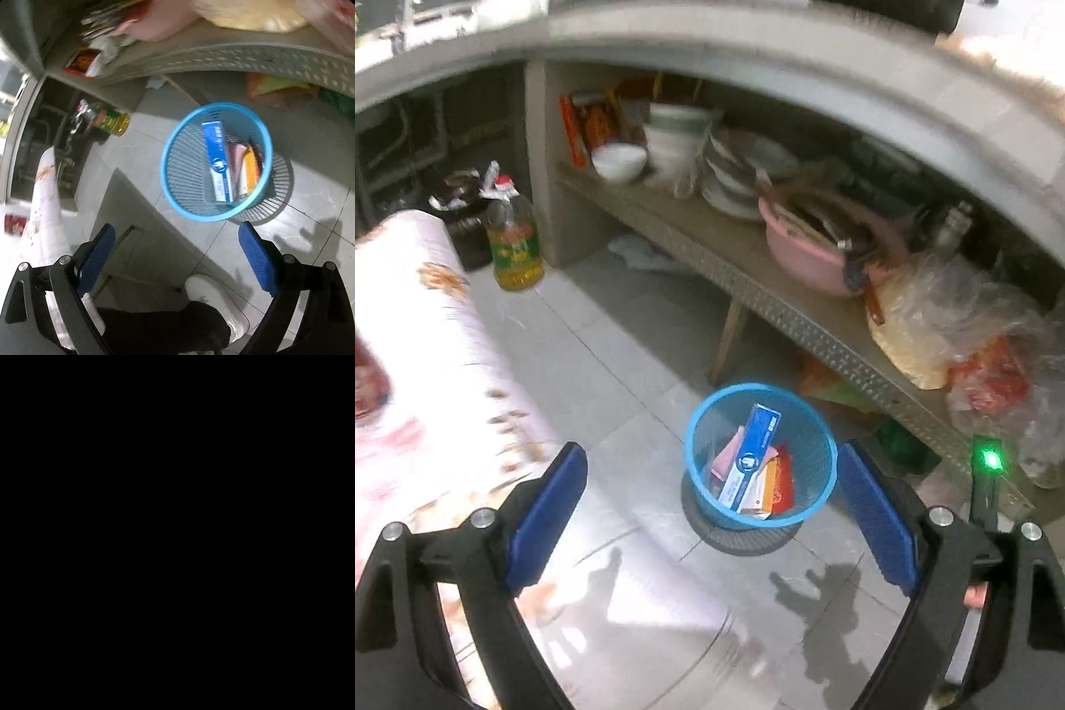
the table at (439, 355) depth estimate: 255 mm
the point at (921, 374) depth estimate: 469 mm
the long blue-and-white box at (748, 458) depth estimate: 610 mm
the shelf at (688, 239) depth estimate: 625 mm
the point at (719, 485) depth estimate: 681 mm
